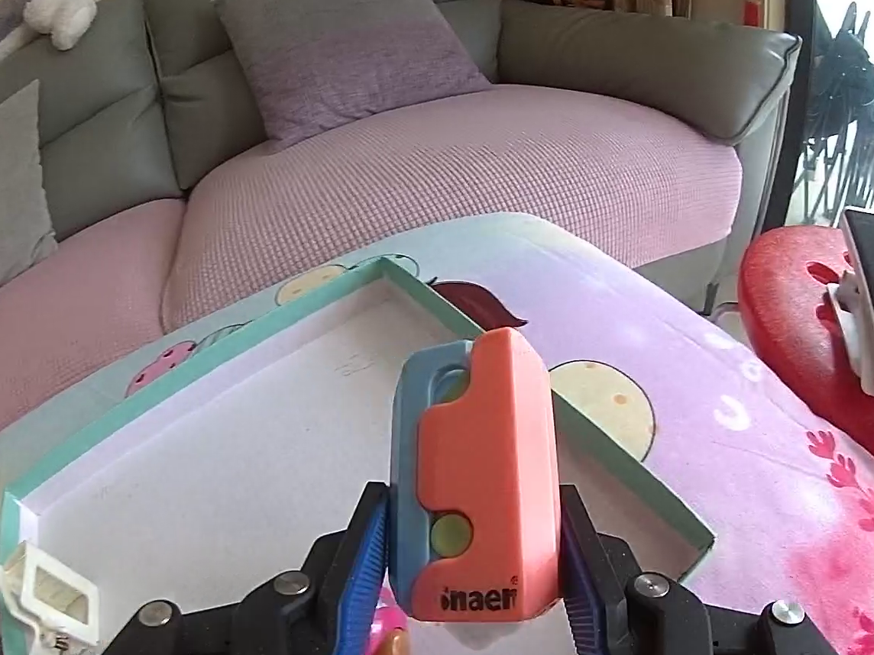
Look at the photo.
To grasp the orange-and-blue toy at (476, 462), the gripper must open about 0.039 m.
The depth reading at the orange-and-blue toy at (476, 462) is 0.103 m.
